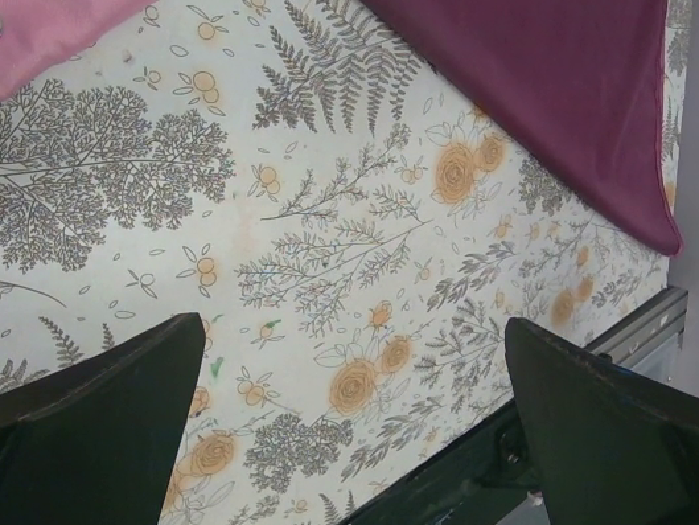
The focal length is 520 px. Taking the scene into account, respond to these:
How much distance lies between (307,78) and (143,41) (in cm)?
9.0

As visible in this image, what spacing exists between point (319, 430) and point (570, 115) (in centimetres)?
33.5

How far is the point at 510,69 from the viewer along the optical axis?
1.273ft

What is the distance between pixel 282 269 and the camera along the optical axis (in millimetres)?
314

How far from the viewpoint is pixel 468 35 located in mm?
355

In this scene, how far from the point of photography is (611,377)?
96 mm

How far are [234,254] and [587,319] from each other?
0.415m

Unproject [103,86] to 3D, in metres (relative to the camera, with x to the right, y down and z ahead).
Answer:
(-0.112, -0.080, 0.236)

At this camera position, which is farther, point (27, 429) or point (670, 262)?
point (670, 262)

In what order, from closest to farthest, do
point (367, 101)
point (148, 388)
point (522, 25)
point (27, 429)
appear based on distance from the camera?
point (27, 429), point (148, 388), point (367, 101), point (522, 25)

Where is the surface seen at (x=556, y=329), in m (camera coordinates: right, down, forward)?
(0.210, 0.068, 0.519)

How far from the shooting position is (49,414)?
78 millimetres

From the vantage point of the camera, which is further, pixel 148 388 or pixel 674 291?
pixel 674 291

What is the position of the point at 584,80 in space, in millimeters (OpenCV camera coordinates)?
(206, -159, 447)

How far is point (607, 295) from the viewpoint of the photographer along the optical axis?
0.565 metres

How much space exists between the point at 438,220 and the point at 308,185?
115 millimetres

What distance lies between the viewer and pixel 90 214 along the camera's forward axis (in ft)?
0.805

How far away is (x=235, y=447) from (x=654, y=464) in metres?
0.288

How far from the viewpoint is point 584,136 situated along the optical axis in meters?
0.466

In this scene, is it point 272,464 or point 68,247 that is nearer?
point 68,247

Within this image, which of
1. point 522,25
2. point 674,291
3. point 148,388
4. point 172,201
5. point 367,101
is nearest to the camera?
point 148,388

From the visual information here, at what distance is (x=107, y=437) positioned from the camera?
9.4 cm

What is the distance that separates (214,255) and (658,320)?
0.615 meters
